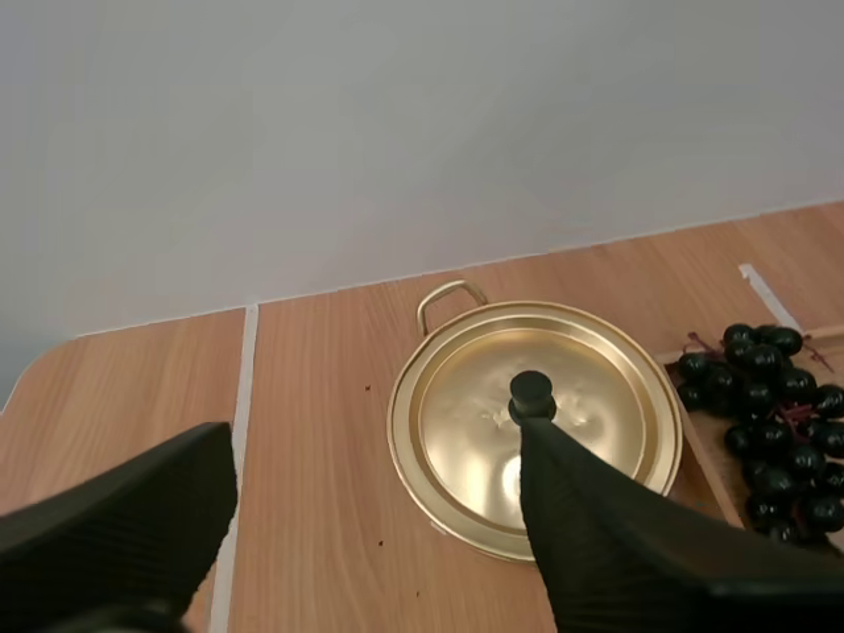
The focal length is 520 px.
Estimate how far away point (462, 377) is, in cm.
33.1
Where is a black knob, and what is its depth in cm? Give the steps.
Location: (532, 389)
Endpoints: (511, 399), (552, 393)
Size in pixels = √((552 - 511)² + (399 - 393)²) = 41 px
True size ≈ 2.3 cm
Distance = focal length · true size / size in pixels = 520 · 2.3 / 41 = 29.2 cm
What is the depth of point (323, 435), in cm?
39.8
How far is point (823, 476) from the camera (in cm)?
29.2
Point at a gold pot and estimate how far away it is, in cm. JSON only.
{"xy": [452, 434], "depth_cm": 30.8}
